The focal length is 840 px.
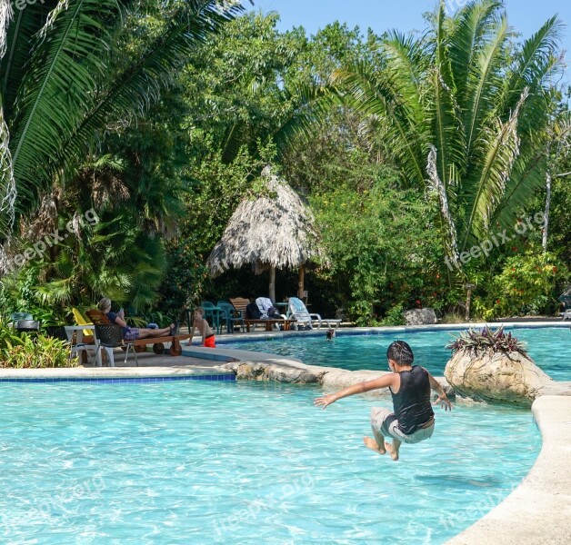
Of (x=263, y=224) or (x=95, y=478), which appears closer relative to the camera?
(x=95, y=478)

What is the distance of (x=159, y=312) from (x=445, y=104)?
34.2ft

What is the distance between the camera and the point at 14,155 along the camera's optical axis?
38.6 ft

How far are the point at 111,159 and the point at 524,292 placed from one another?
44.5 feet

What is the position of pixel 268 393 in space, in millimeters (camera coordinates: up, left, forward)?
(-1619, 224, 11250)

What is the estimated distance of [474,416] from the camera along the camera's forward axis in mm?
9492

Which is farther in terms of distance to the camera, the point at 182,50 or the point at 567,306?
the point at 567,306

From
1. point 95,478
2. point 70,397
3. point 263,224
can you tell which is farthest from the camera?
point 263,224

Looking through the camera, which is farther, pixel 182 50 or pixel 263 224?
pixel 263 224

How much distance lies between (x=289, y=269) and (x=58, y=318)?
9.41m

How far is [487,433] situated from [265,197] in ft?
50.1

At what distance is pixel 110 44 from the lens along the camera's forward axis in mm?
12352

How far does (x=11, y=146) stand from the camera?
1184cm

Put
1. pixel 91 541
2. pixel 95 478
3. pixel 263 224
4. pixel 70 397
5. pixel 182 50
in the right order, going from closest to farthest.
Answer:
1. pixel 91 541
2. pixel 95 478
3. pixel 70 397
4. pixel 182 50
5. pixel 263 224

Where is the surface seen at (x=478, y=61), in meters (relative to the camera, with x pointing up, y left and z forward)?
(6.12, -5.59, 24.42)

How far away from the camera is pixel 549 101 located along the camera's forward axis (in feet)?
81.2

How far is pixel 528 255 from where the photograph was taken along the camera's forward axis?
990 inches

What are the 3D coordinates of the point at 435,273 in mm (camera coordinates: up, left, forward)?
(-39, -4306, 24281)

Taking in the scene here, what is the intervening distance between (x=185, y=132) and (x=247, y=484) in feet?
36.4

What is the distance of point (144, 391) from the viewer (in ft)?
37.5

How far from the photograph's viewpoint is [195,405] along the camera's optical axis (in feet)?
34.7

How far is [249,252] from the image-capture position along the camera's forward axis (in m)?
22.4

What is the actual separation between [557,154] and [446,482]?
21.0m
